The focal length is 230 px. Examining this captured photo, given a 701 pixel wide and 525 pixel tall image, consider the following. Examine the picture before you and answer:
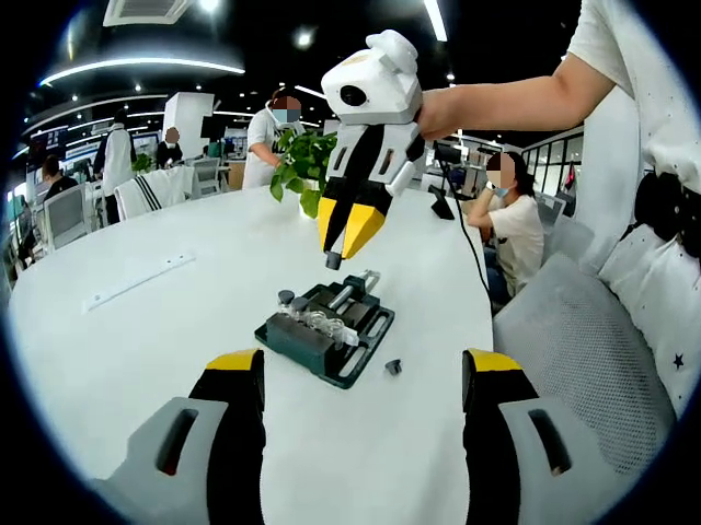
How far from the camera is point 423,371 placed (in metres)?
0.24

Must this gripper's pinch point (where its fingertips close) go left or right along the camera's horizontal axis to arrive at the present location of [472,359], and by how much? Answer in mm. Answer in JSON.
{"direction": "right", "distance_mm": 49}

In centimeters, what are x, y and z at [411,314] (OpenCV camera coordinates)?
(8.1, 9.1, 34.5)

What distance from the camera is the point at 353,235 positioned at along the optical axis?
0.19 meters

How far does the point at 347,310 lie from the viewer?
30.2cm

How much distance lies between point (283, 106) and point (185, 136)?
16.144 feet

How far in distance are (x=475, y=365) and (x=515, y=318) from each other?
0.973 feet

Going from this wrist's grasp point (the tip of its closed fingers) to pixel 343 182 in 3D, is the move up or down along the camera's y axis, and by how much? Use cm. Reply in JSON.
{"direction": "up", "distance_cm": 12.5}

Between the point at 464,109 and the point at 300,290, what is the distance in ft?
1.15

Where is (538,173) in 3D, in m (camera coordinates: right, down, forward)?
(4.166, -1.906, 3.931)

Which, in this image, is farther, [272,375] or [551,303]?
[551,303]

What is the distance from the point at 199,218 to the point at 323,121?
599.6 centimetres

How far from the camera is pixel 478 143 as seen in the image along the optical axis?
5239 mm

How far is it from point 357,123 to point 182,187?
42.52 inches

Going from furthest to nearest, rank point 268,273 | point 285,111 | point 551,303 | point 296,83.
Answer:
point 296,83 → point 285,111 → point 268,273 → point 551,303

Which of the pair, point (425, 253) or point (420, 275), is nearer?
point (420, 275)

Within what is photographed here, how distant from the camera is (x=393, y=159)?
0.18m

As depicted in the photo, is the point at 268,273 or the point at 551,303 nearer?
the point at 551,303

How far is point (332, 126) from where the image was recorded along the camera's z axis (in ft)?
18.06

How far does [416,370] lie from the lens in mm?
244

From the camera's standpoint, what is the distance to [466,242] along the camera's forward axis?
72.0 centimetres

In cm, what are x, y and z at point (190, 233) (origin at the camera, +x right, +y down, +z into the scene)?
(-47.9, -6.2, 53.1)

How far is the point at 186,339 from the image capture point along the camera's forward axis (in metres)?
0.22

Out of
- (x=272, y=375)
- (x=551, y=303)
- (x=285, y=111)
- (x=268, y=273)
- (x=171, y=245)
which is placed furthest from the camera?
(x=285, y=111)

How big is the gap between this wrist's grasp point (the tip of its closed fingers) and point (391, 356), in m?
0.17

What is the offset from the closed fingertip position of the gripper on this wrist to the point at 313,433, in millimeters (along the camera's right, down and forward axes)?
(-44, 102, 44)

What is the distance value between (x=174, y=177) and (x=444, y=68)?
4.29m
